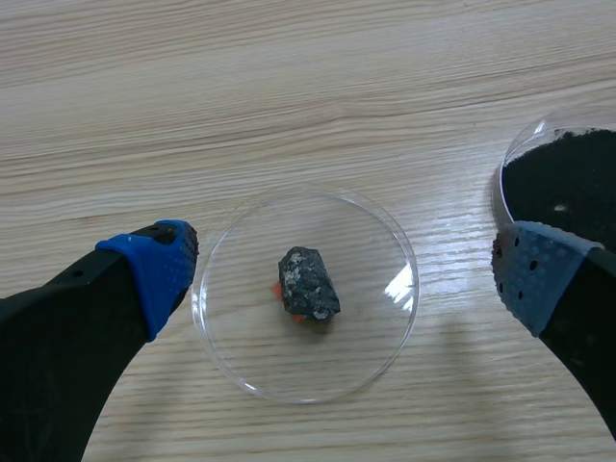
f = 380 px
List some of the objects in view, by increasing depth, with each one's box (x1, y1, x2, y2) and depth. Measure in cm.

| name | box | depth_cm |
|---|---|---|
| dark grey rock | [278, 246, 341, 321] | 14.1 |
| clear petri dish | [192, 185, 419, 403] | 15.6 |
| clear petri dish | [492, 106, 616, 241] | 15.9 |
| black powder | [502, 130, 616, 251] | 16.0 |

